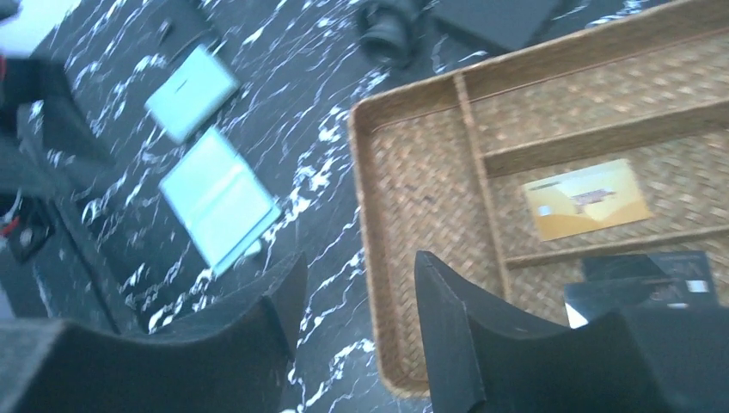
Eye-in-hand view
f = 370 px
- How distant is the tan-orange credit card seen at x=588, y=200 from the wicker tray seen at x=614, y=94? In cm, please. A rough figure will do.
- 10 cm
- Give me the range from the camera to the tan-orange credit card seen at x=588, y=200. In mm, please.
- 315 mm
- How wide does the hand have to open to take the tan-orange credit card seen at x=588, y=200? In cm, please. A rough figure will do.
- 5 cm
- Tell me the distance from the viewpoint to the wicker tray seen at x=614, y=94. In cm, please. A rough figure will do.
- 33 cm
